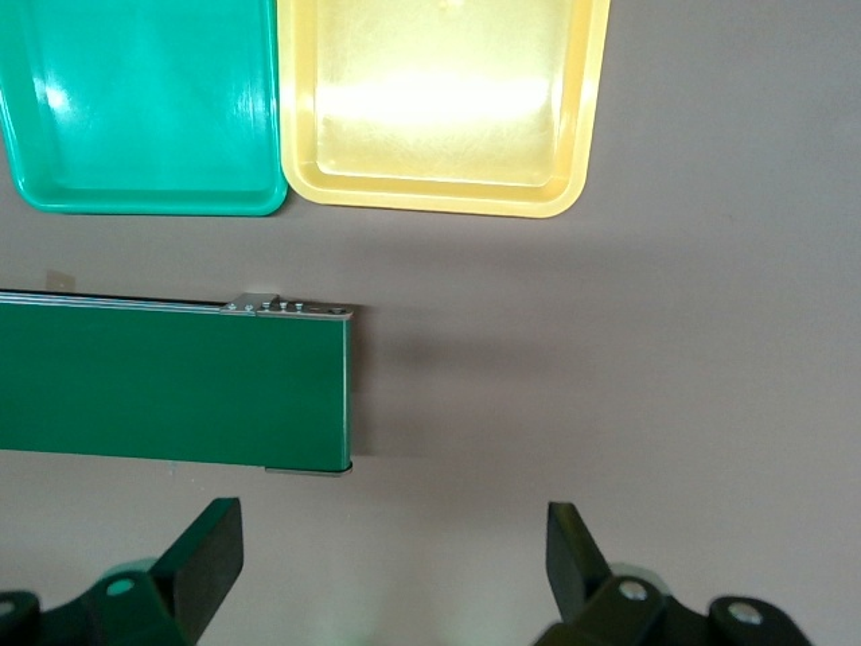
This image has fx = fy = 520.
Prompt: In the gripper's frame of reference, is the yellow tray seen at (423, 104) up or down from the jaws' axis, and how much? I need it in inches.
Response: up: 8.6 inches

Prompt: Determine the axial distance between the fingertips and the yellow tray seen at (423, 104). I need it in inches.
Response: 12.7 inches

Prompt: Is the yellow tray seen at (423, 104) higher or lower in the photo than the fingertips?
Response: higher

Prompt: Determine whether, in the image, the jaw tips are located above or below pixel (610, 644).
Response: above

